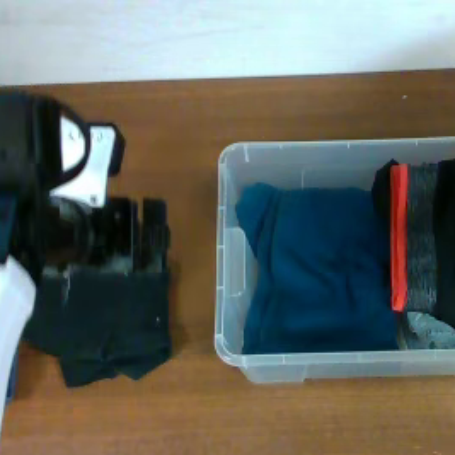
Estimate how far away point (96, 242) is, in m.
0.645
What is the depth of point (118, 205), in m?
0.661
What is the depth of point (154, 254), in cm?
68.1
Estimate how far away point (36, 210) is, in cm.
50.2
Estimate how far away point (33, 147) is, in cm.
55.8
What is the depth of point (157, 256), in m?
0.680
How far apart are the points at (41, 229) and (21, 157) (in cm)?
6.7
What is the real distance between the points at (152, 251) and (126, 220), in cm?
3.6
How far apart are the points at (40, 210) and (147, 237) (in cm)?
17.5
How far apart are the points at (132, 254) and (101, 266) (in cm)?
2.9
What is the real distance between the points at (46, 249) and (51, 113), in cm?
11.9
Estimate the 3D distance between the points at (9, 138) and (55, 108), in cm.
5.0
